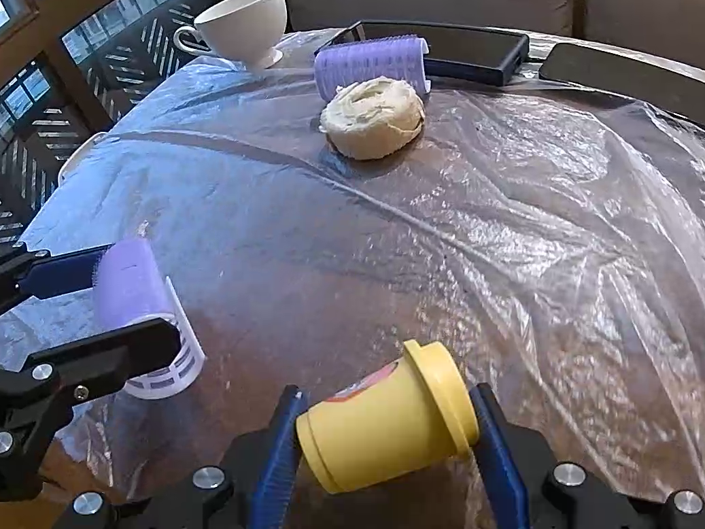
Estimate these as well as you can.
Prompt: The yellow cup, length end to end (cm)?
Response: 4.4 centimeters or so.

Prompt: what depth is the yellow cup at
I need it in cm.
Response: 10.1 centimeters or so.

